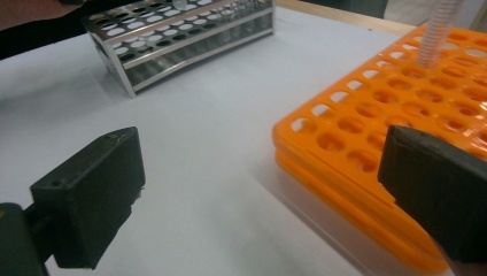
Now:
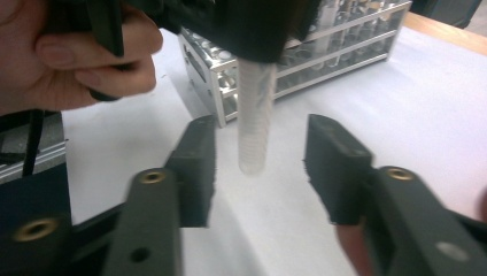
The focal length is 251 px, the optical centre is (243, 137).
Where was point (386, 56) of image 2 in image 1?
[272, 31]
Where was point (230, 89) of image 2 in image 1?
[132, 59]
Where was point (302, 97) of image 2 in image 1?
[203, 67]
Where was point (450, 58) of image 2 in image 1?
[322, 26]
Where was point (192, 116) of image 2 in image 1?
[110, 97]
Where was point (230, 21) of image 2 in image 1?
moved
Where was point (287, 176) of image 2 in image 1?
[184, 121]
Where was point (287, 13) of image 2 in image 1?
moved
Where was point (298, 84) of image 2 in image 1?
[196, 56]
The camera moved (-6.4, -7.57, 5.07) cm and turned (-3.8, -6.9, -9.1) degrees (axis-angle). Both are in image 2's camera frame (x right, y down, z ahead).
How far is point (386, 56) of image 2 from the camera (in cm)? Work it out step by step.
Match in image 1: (272, 31)
Lens distortion: small
Corrected for the turn = (272, 31) rotated by (3.8, 6.9, 9.1) degrees = (323, 17)
Disparity in x = 323 - 386 = -63 px
Pixels from centre = 323 - 243 = 80 px
Depth = (focal length * move right - pixels from centre * move ahead) / disparity = (251 * (-6.4) - 80 * 5.07) / (-63) = (-1606.4 - 405.6) / (-63) = -2012 / (-63) = 31.9 cm
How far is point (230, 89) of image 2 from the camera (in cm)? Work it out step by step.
Match in image 1: (132, 59)
Lens distortion: small
Corrected for the turn = (132, 59) rotated by (3.8, 6.9, 9.1) degrees = (179, 30)
Disparity in y = 30 - 89 = -59 px
Pixels from centre = 30 - 137 = -107 px
Depth = (focal length * move down - pixels from centre * move ahead) / disparity = (251 * (-7.57) - (-107) * 5.07) / (-59) = (-1900.07 - (-542.49)) / (-59) = -1357.58 / (-59) = 23.0 cm
